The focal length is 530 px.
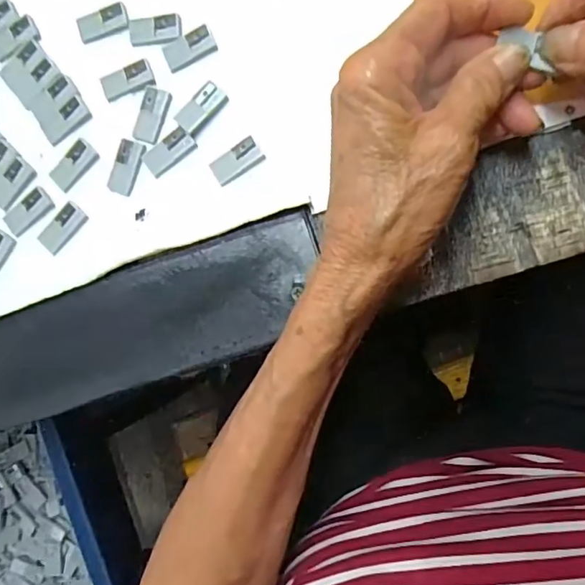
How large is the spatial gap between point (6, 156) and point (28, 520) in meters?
0.32

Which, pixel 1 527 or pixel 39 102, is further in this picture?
pixel 1 527

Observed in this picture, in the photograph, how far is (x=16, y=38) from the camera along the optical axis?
0.926 ft

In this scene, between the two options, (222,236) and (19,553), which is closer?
(222,236)

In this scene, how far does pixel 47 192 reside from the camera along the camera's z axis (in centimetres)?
28.1

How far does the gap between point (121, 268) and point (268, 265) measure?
0.242 feet

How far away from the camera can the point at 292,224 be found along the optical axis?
0.843 ft

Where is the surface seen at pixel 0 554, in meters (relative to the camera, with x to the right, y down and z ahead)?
(-0.251, 0.225, 0.451)

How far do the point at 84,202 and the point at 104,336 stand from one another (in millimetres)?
73

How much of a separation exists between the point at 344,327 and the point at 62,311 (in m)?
0.15

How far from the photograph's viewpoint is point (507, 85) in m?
0.20

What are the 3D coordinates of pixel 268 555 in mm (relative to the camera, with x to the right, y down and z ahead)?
(-11, 121, 244)

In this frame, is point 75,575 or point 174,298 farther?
point 75,575

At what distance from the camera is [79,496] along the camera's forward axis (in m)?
0.40

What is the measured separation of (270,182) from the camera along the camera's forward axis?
0.26 metres

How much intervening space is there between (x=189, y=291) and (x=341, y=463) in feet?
0.63

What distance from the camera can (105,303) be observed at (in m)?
0.27

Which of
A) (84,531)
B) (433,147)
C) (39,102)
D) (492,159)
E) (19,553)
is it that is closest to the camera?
(433,147)

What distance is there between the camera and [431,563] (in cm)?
25.6

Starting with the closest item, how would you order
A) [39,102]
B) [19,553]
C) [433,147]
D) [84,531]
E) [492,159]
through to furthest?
[433,147]
[492,159]
[39,102]
[84,531]
[19,553]

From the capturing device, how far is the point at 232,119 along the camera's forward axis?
26.9cm

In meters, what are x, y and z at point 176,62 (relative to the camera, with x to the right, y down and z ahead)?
(-0.060, -0.119, 0.273)

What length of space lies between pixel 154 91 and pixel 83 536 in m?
0.33
